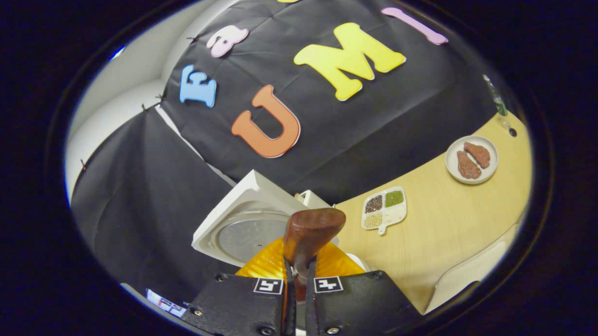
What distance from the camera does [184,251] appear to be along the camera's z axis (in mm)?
655

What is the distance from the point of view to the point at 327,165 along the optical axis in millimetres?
649

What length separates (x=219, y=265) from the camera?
0.75 meters

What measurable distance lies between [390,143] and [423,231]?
37.3cm

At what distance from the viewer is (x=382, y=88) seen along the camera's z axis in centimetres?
43.0

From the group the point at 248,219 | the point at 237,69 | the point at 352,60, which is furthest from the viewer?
the point at 237,69

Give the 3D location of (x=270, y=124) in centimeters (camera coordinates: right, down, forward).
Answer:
(-12.0, -21.2, 64.9)

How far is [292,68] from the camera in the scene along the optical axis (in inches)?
20.01

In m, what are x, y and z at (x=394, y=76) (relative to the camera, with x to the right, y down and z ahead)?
(0.335, -0.368, 0.387)

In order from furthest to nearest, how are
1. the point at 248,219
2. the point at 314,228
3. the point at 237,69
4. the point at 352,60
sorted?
the point at 237,69, the point at 352,60, the point at 248,219, the point at 314,228

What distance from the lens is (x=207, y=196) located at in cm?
73.5

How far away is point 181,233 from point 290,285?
1031 mm

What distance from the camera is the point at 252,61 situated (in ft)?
1.74

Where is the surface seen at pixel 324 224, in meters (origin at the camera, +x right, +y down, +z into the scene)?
(0.013, 0.032, 0.074)

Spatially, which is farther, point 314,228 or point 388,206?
point 388,206

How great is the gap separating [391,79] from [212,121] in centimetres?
85.4

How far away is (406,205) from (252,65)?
849 millimetres

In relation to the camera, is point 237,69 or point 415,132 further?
point 237,69

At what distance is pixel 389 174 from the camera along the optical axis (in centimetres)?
56.7

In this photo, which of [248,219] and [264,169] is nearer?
[248,219]

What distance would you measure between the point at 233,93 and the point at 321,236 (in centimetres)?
77.8

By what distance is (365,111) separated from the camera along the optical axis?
0.50m

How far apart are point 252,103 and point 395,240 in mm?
779
